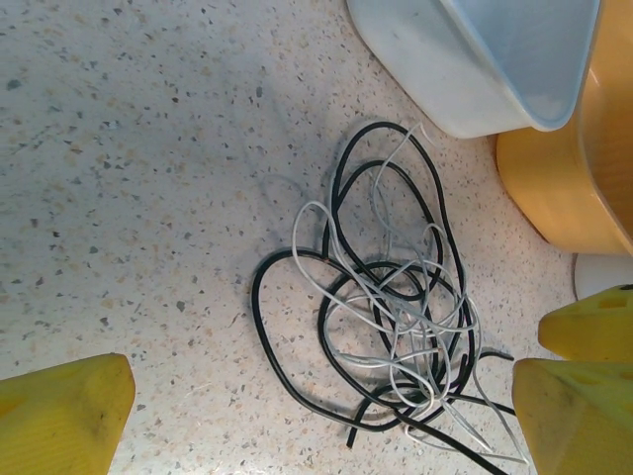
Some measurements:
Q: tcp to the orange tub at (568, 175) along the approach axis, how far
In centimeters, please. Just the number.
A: 17.6
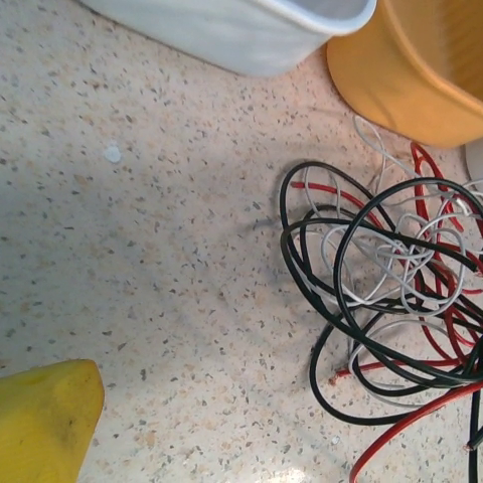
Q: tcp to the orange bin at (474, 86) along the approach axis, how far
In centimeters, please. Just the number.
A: 27.2
